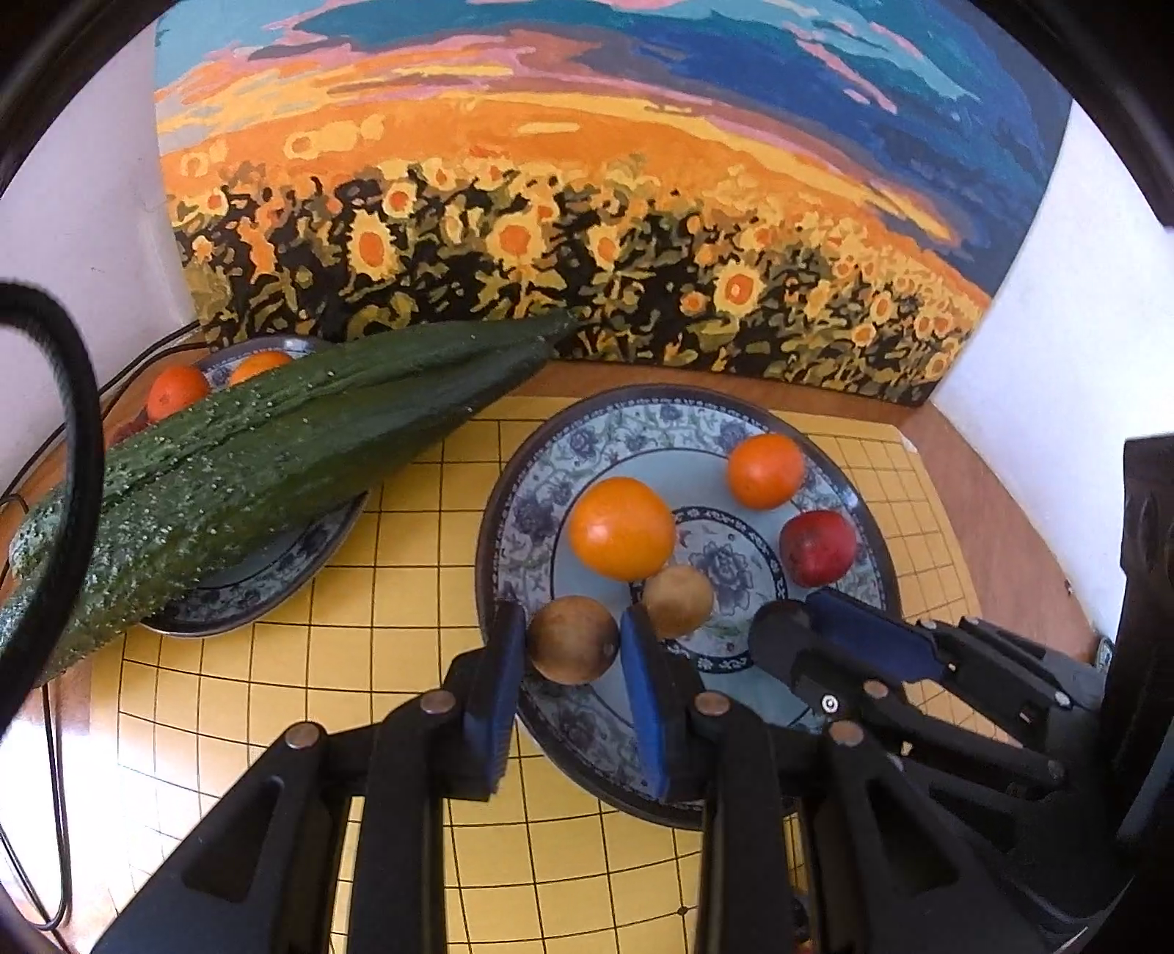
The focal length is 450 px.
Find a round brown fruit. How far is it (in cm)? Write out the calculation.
Position in the image: (572, 637)
Opposite edges: (573, 595), (573, 685)
Size in the image = 685 - 595 = 90 px
Real size: about 2.5 cm
Distance from the camera = focal length * real size / size in the image = 450 * 2.5 / 90 = 12.5 cm
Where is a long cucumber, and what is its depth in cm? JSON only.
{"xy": [389, 356], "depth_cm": 14.1}
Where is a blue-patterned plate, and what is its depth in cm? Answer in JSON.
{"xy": [662, 435], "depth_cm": 19.1}
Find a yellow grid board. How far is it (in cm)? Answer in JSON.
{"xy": [548, 869], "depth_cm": 10.6}
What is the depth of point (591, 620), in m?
0.117
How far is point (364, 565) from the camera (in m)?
0.149
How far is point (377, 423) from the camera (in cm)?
12.8
